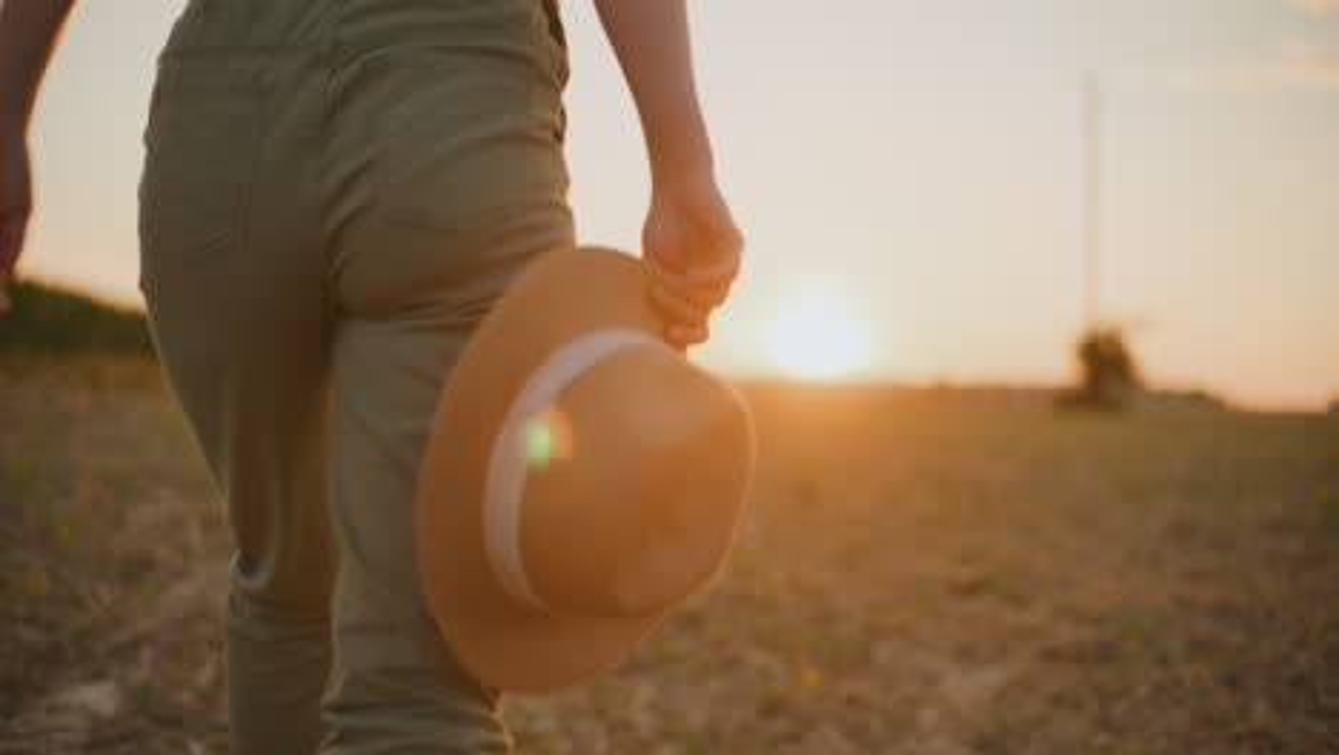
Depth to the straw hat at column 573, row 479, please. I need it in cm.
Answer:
112.5 centimetres
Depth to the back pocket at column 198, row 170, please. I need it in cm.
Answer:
119.3 centimetres
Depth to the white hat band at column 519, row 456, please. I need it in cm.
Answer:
112.9 centimetres
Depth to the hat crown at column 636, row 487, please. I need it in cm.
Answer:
114.8 centimetres
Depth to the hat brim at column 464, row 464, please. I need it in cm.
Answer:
111.8 centimetres
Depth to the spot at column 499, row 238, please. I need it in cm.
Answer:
114.3 centimetres
